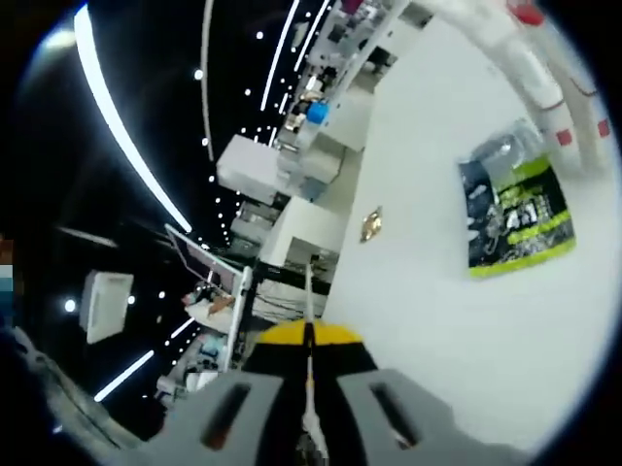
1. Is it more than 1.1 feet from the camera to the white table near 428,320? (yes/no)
no
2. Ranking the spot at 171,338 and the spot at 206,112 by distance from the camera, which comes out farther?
As for the spot at 171,338 and the spot at 206,112, the farther away is the spot at 171,338.
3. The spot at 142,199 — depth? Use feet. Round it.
Seen from the camera, the spot at 142,199 lies at a depth of 7 feet.
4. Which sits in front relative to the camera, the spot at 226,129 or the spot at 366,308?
Depth-wise, of the spot at 226,129 and the spot at 366,308, the nearer is the spot at 366,308.
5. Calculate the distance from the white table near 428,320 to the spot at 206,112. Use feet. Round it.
The estimated distance from the spot at 206,112 to the white table near 428,320 is 12 feet.
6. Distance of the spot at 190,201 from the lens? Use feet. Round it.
The distance from the camera to the spot at 190,201 is 13 feet.
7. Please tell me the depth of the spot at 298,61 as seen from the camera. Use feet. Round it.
In camera coordinates, the spot at 298,61 has a depth of 14 feet.
